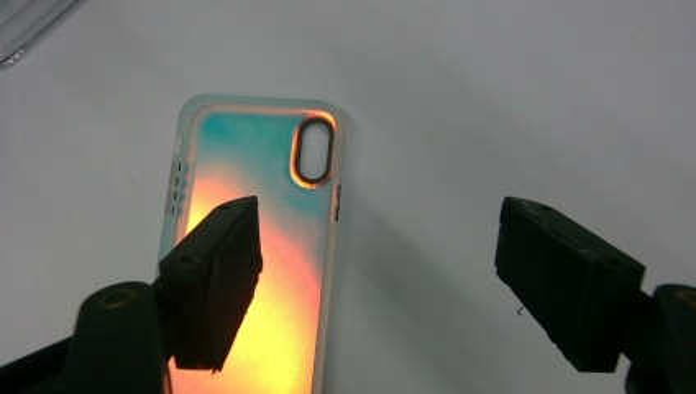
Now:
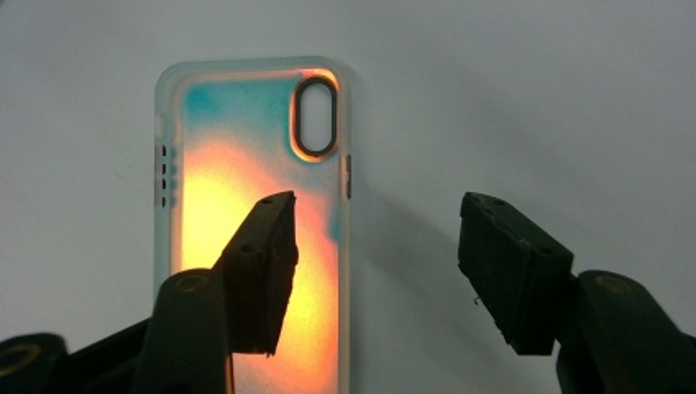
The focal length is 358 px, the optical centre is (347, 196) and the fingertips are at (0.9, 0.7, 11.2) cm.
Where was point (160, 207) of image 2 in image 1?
[169, 216]
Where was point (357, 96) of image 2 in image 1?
[351, 136]
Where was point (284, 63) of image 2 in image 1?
[292, 103]
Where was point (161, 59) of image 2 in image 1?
[186, 89]
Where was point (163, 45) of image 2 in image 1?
[190, 78]
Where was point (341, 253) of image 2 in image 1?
[325, 268]
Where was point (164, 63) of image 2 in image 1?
[189, 93]
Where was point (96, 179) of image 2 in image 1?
[113, 186]
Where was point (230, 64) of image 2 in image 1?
[246, 100]
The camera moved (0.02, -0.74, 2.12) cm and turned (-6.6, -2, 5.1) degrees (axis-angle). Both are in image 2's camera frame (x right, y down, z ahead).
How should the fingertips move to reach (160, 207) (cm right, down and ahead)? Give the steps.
In image 1: (169, 216)
Lens distortion: small
Without the rotation = (169, 216) rotated by (6.6, 2, -5.1) degrees = (185, 190)
Shift in x = 185 - 160 = 25 px
Pixels from centre = 185 - 347 = -162 px
Depth = (focal length · move right - pixels from centre · move ahead) / shift = (358 · 0.02 - (-162) · 2.12) / 25 = (7.16 - (-343.44)) / 25 = 350.6 / 25 = 14.0 cm
Right of the camera = (x - centre x) · depth / focal length = (160 - 347) · 14.0 / 358 = -7.3 cm
Down from the camera = (y - centre y) · depth / focal length = (207 - 196) · 14.0 / 358 = 0.4 cm
From the fingertips = (right, down, depth) - fingertips = (-7.3, 0.4, 14.0) - (0.9, 0.7, 11.2) = (-8.2, -0.3, 2.8) cm
Is that point where the fingertips would close? no
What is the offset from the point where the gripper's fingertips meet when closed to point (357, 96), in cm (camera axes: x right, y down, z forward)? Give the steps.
In image 1: (351, 136)
Lens distortion: small
Without the rotation = (351, 136) rotated by (6.6, 2, -5.1) degrees = (356, 92)
Shift in y = 92 - 96 = -4 px, too small to triangulate
Depth by eye ≈ 13.6 cm
Right of the camera = (x - centre x) · depth / focal length = (357 - 347) · 13.6 / 358 = 0.4 cm
Down from the camera = (y - centre y) · depth / focal length = (96 - 196) · 13.6 / 358 = -3.8 cm
From the fingertips = (right, down, depth) - fingertips = (0.4, -3.8, 13.6) - (0.9, 0.7, 11.2) = (-0.5, -4.5, 2.4) cm
Is that point where the fingertips would close? no
